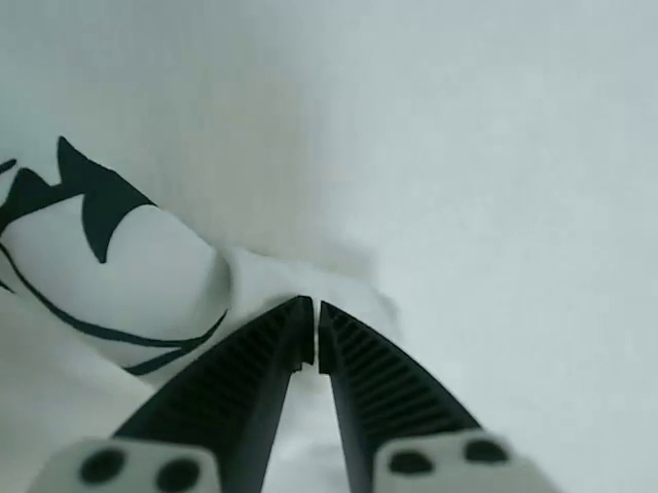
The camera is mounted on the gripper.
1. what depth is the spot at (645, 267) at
16.6 centimetres
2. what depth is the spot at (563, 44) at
14.9 centimetres
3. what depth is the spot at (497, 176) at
15.3 centimetres
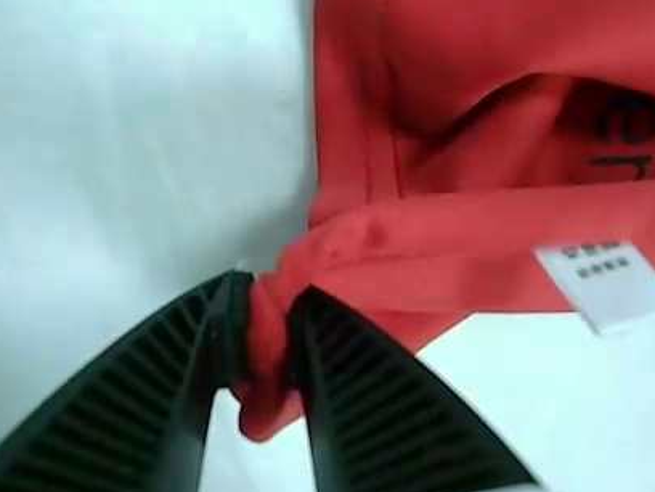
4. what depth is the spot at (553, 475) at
20.9 centimetres
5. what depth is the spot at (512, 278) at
14.4 centimetres
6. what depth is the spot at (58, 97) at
15.1 centimetres
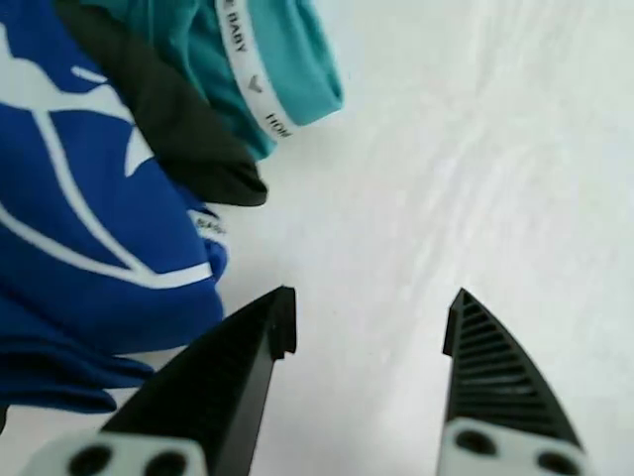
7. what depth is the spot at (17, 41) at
12.0 centimetres
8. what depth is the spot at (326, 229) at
17.8 centimetres
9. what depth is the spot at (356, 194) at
17.4 centimetres
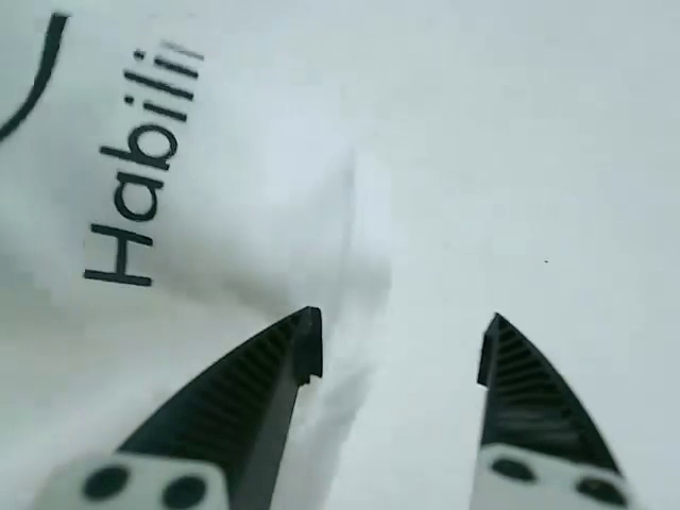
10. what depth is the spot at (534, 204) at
20.0 centimetres
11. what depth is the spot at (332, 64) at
17.2 centimetres
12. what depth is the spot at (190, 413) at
9.2 centimetres
